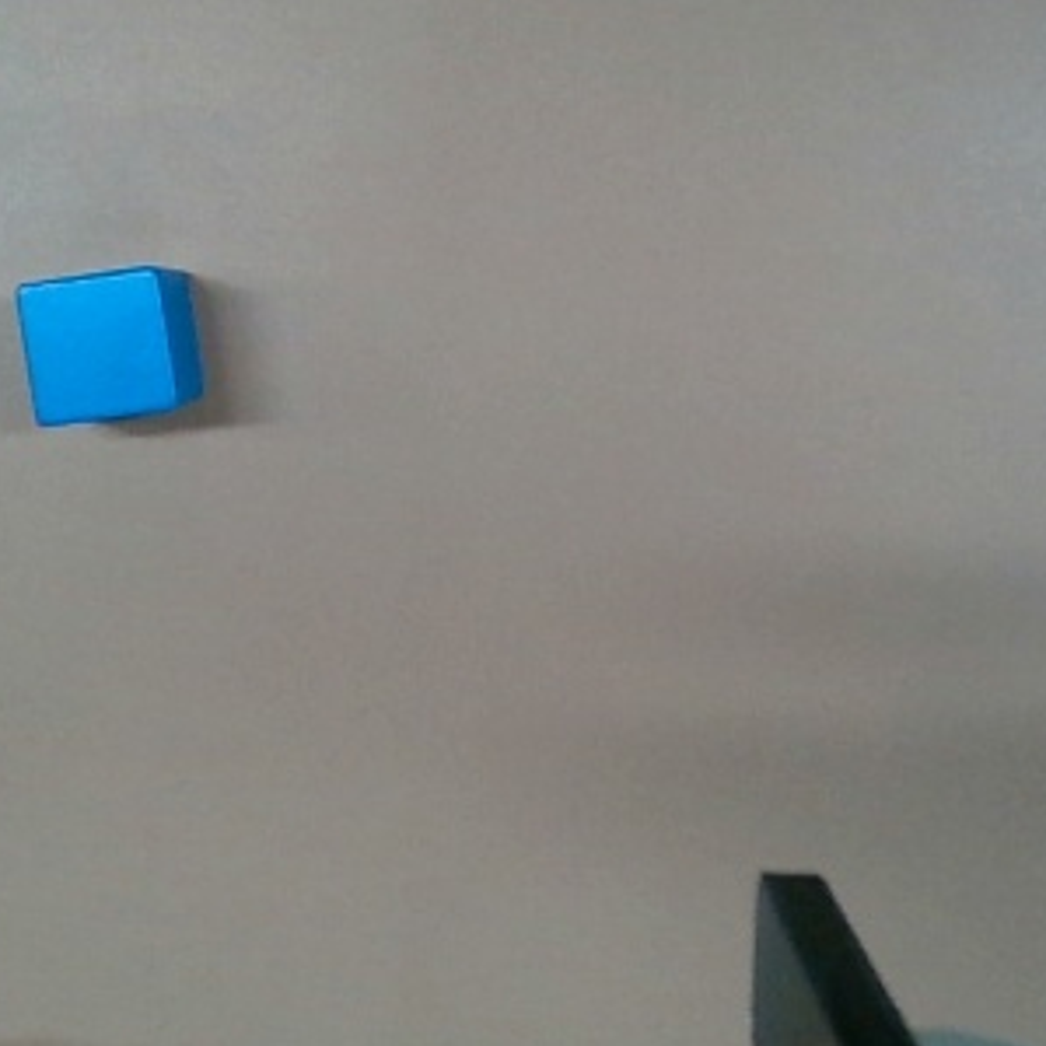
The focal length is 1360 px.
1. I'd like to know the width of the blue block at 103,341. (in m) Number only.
0.059
